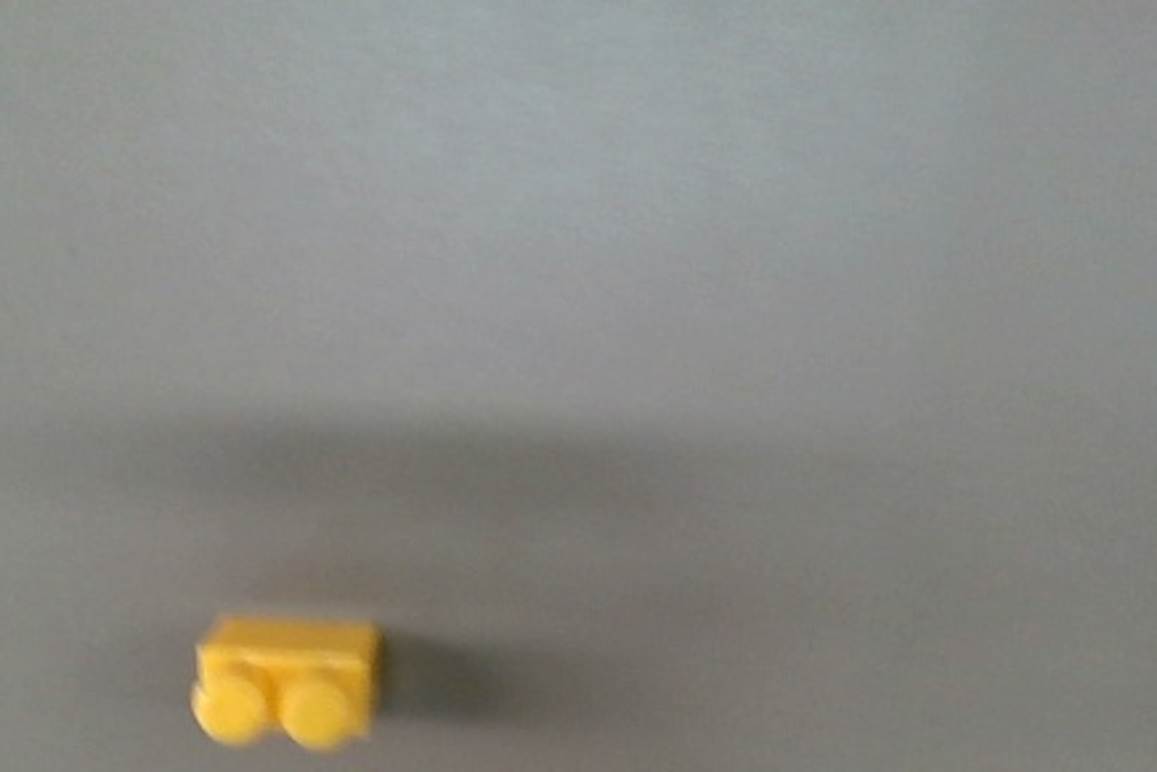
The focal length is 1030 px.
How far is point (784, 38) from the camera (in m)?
0.352
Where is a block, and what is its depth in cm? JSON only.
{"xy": [295, 675], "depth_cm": 37.7}
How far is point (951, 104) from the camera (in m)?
0.355
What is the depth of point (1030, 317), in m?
0.372
